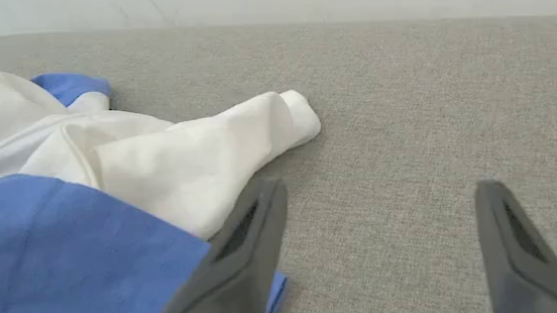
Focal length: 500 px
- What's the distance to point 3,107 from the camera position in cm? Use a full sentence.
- From the lens, point 3,107 is about 30.0 cm away.
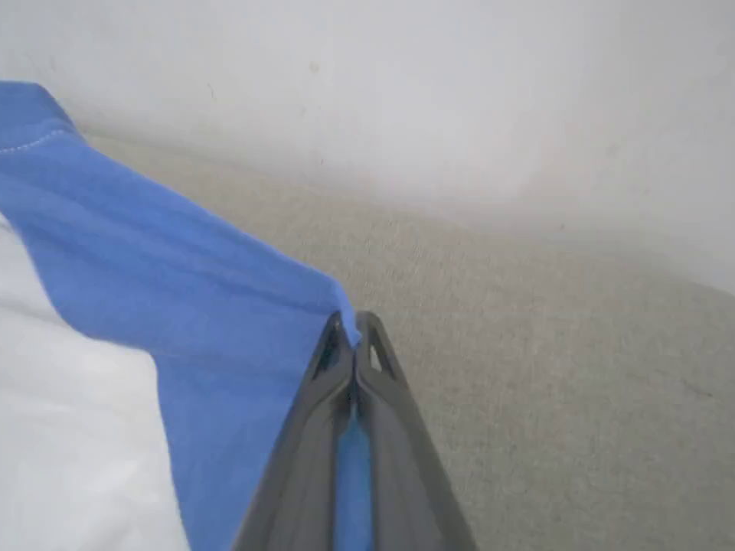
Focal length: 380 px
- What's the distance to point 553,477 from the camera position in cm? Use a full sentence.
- From the lens, point 553,477 is about 22.1 cm away.
